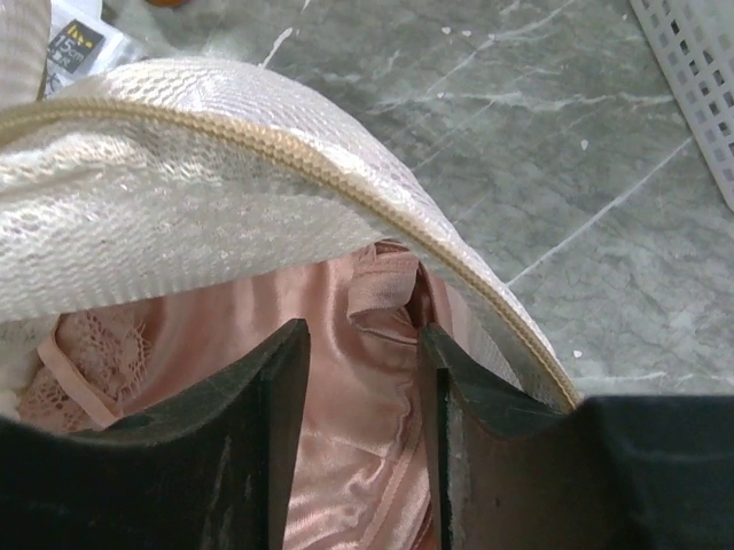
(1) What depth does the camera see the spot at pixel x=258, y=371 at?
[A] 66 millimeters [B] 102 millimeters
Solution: [B]
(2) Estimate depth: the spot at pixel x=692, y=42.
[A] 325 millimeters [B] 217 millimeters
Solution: [B]
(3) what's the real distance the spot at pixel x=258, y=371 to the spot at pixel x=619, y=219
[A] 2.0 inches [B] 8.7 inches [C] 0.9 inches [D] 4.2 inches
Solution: [B]
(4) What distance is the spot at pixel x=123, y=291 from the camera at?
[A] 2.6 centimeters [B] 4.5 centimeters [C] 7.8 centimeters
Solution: [C]
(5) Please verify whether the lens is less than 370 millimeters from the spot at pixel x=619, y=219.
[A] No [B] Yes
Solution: [B]
